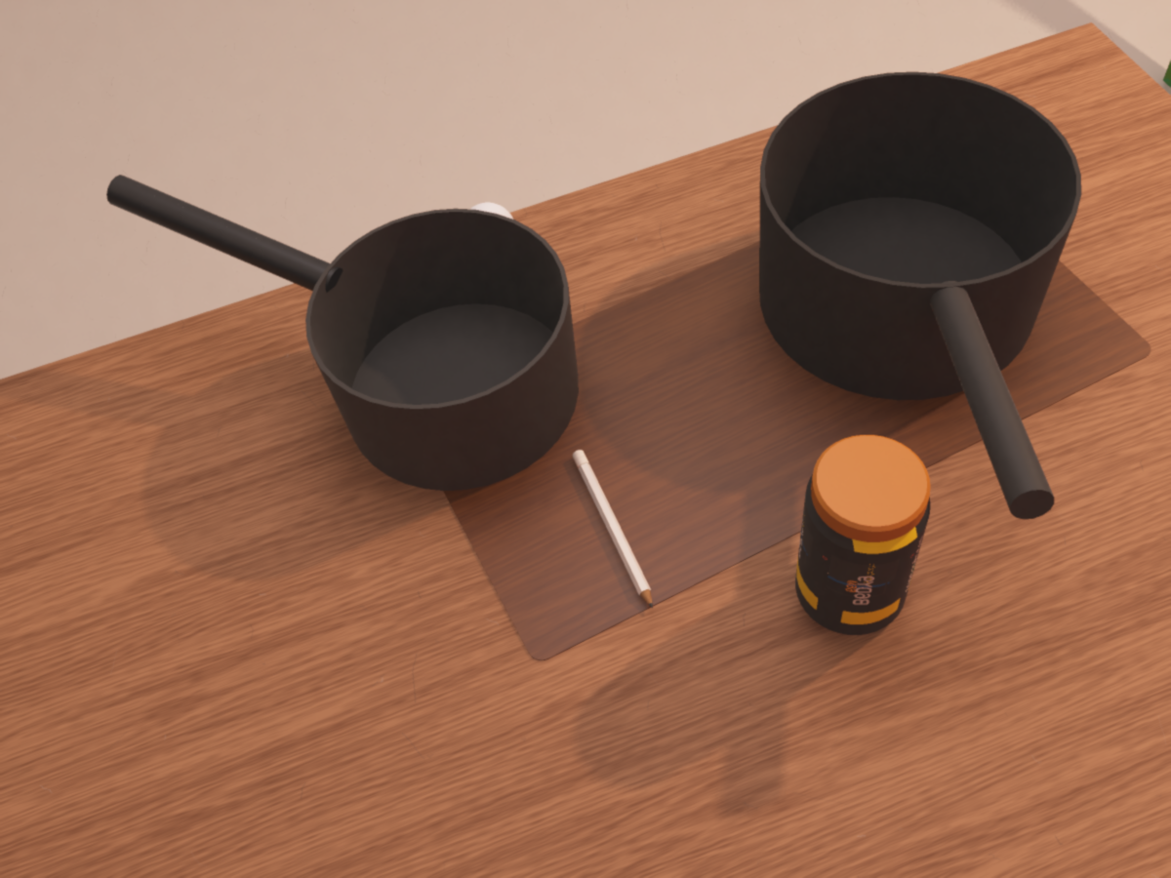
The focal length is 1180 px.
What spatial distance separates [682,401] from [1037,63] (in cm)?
45.4

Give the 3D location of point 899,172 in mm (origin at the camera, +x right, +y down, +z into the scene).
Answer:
(234, -199, 880)

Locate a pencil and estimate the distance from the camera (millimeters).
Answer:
(613,527), 749 millimeters

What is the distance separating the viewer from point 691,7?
88.91 inches

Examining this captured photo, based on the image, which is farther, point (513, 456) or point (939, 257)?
point (939, 257)

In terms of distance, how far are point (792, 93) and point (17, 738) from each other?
1.74 metres

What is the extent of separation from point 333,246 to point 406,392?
1210 millimetres

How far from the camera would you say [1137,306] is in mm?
825

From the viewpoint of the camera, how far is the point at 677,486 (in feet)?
2.53

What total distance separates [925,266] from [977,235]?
50mm

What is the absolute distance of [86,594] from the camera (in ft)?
2.51

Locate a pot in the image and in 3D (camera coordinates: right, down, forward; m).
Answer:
(919,219), at (0.250, -0.164, 0.884)

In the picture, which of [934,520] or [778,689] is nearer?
[778,689]

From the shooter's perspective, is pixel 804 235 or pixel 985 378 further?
pixel 804 235

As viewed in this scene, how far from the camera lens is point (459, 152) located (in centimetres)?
207.6

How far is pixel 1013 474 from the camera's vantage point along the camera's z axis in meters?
0.59

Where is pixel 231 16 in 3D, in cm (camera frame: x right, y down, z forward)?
(-71.2, -85.1, 237.5)

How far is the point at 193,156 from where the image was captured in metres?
2.13

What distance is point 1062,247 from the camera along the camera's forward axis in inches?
28.96
